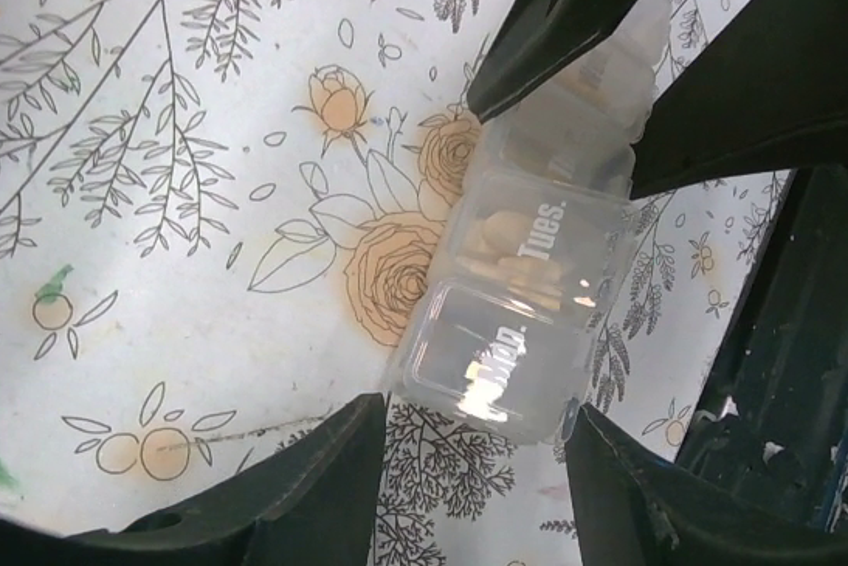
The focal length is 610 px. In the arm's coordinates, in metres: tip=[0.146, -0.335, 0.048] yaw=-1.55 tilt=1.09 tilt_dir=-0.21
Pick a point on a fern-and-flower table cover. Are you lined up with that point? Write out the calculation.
Fern-and-flower table cover: pixel (234, 140)
Going straight down, the gripper lands at: (473, 412)
Gap right in the picture ≈ -0.059 m
Gap up in the picture ≈ 0.070 m
Picture right, in the arm's axes = (cos(yaw), sin(yaw)) = (cos(-1.55), sin(-1.55)) = (0.021, -1.000)
Picture up, in the arm's axes = (-sin(yaw), cos(yaw)) = (1.000, 0.021)
Move = gap right × picture right + gap up × picture up = -0.059 × (0.021, -1.000) + 0.070 × (1.000, 0.021) = (0.069, 0.060) m
Target = tip + move = (0.146, -0.335) + (0.069, 0.060) = (0.215, -0.275) m
Length of the move = √(0.069² + 0.060²) = 0.091 m
Lined up (within 0.02 m)? 0.091 ≥ 0.02, so no
